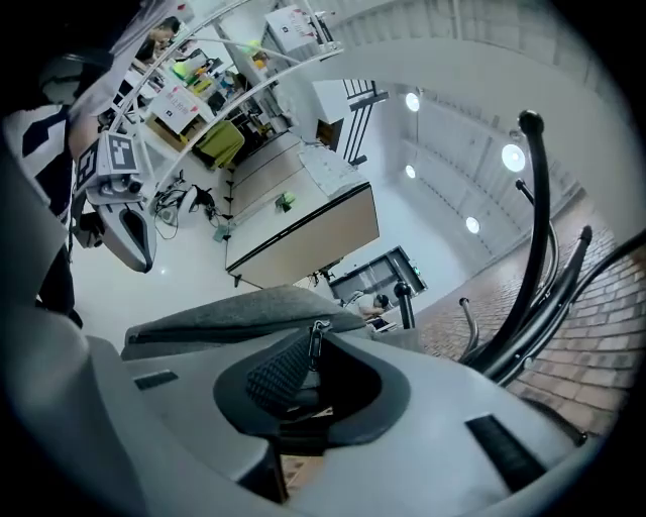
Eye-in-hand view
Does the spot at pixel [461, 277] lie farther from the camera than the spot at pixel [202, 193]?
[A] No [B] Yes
B
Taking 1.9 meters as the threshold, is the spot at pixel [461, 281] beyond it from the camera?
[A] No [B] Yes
B
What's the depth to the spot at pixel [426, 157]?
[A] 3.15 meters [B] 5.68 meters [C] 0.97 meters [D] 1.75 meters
A
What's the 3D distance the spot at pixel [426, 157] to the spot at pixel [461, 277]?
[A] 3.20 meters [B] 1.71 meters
A
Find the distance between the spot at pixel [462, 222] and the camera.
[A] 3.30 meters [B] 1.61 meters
A
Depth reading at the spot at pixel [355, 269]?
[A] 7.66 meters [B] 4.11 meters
B
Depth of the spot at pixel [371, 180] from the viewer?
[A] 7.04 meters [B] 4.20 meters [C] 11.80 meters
B
